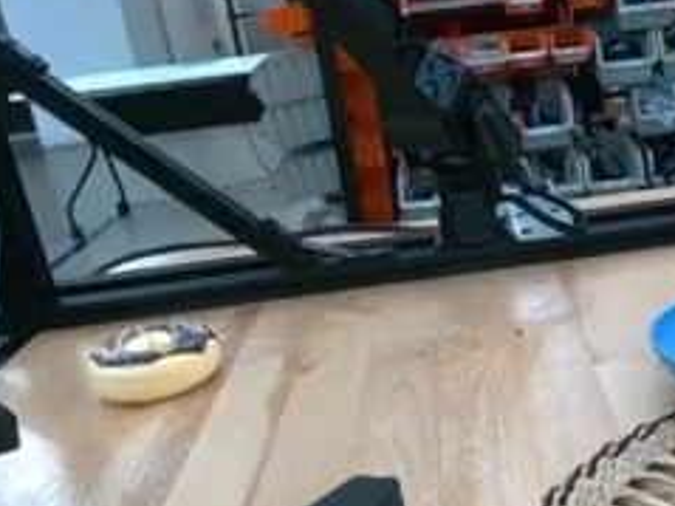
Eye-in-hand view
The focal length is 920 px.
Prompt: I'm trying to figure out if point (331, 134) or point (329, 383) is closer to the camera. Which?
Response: Point (329, 383).

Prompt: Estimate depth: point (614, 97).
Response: 229.8 cm.

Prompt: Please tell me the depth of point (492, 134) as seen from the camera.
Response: 72.4 cm.

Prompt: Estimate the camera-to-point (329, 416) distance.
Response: 54.0 cm.

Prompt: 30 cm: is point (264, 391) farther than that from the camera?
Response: Yes.

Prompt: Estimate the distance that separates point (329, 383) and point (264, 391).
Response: 4.1 cm.

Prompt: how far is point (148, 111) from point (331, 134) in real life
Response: 233.7 cm.

